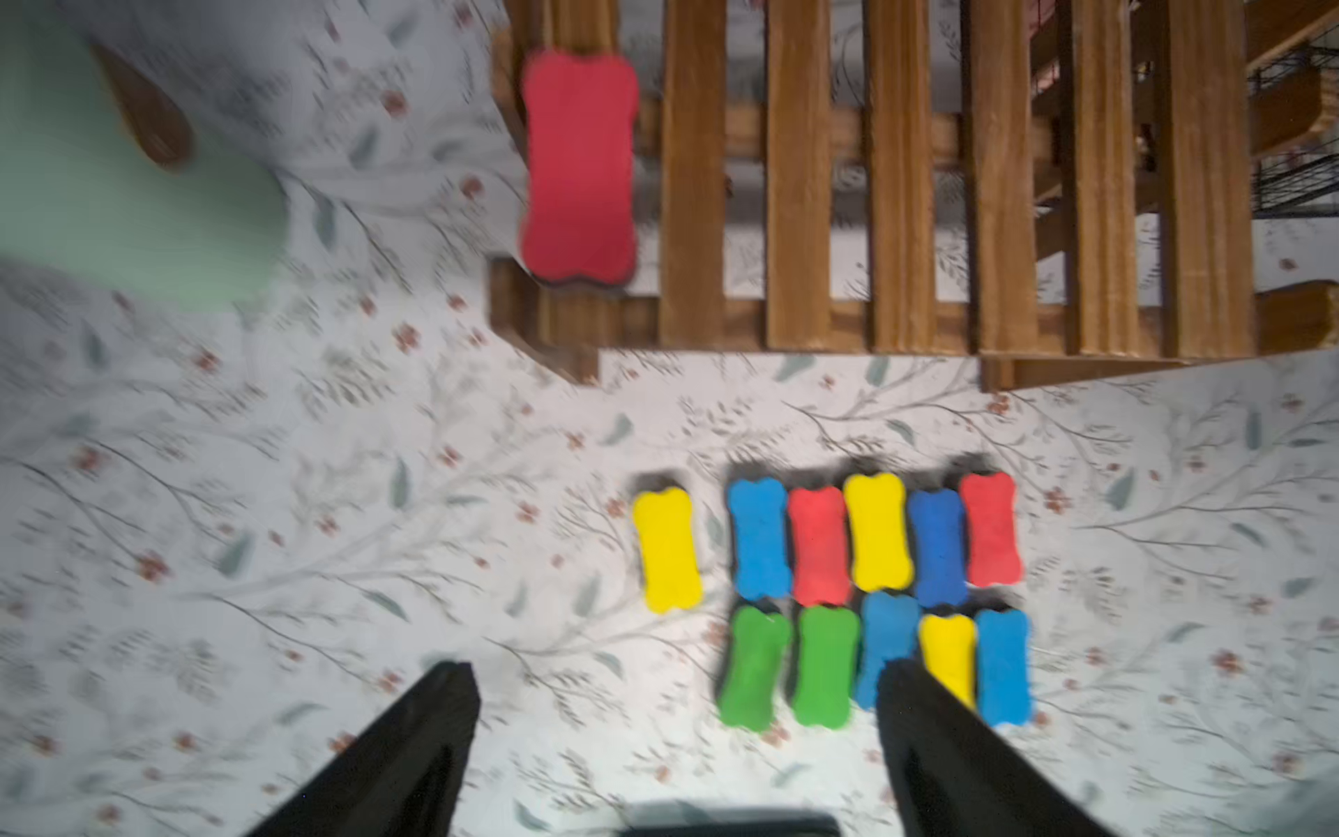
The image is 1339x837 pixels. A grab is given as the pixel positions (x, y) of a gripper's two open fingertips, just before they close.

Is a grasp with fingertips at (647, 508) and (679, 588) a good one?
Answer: No

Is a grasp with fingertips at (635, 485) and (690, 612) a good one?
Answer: Yes

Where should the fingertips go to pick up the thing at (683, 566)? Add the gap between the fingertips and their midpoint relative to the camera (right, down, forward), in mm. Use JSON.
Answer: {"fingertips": [[626, 553], [707, 538]], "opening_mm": 54, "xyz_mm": [-1, 79, 311]}

